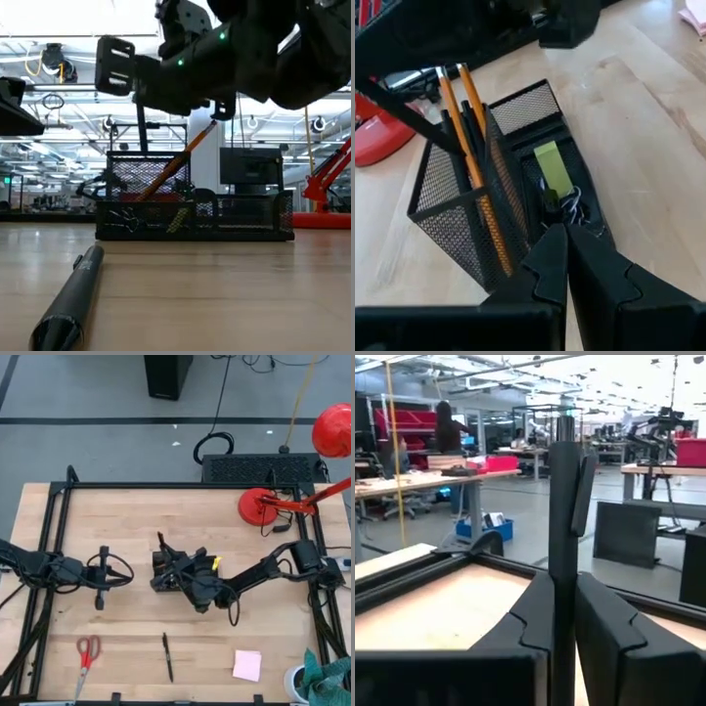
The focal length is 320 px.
Q: Fingertips: closer than 40mm to the black pen at <563, 512>? Write 1 for yes and 0 for no.
A: 1
